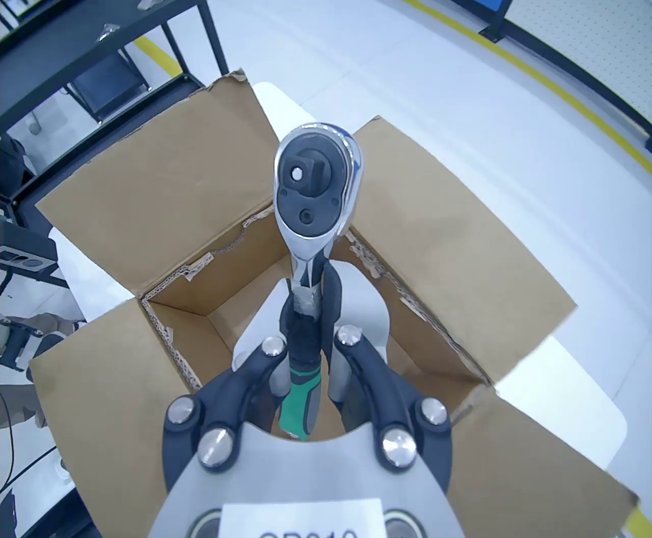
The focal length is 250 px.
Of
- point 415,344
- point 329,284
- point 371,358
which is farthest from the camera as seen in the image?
point 415,344

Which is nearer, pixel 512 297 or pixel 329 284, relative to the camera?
pixel 329 284

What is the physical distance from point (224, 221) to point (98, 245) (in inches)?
4.90

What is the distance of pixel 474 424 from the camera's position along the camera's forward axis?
0.206 meters

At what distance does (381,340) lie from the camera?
90mm

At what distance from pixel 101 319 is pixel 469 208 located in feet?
1.346

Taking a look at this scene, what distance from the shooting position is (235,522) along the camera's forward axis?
4.6 cm

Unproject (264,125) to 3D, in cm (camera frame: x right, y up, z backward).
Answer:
(-6.4, 16.7, -27.5)

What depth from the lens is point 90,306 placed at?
1.379ft

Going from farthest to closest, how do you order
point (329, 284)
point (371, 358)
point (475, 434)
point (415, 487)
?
1. point (475, 434)
2. point (329, 284)
3. point (371, 358)
4. point (415, 487)

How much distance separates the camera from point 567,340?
39.99 inches

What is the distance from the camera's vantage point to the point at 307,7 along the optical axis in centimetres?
158.9

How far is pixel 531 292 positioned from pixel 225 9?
2522 millimetres

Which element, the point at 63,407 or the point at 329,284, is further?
the point at 63,407

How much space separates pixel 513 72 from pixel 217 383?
7.411 ft

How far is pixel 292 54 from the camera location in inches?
57.50

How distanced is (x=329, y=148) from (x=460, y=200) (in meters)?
0.242

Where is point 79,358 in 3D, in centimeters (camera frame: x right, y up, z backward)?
(-23.8, -8.5, -23.5)

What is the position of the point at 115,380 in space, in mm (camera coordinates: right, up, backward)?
(-196, -104, -231)

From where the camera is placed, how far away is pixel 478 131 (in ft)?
4.281

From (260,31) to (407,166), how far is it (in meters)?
1.998

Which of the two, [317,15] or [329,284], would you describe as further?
[317,15]

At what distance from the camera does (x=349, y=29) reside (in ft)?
4.992
